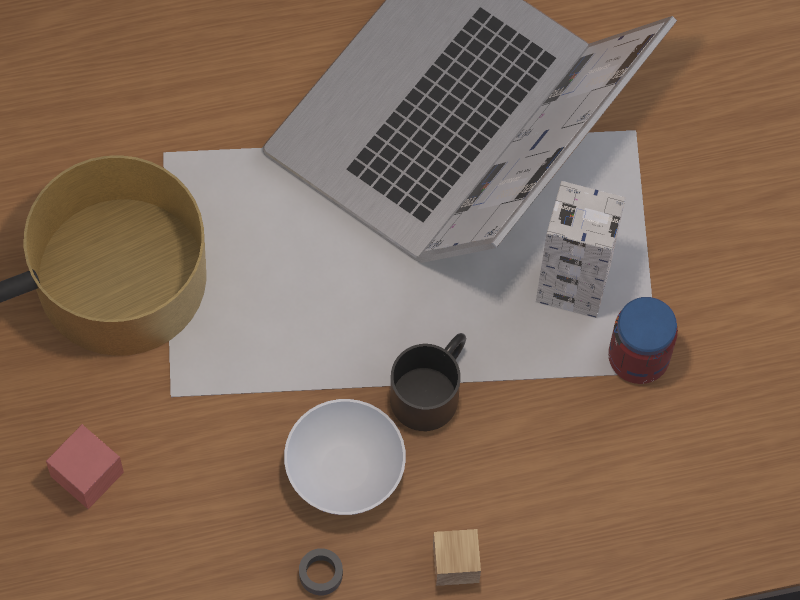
Q: What's the range from the camera to the laptop at (453, 118)?
A: approx. 3.37 m
Q: Width of the block at (85, 466) please.
A: approx. 0.07 m
Q: How far is the roll of tape at (324, 557) from me, looking through this camera?
A: approx. 3.18 m
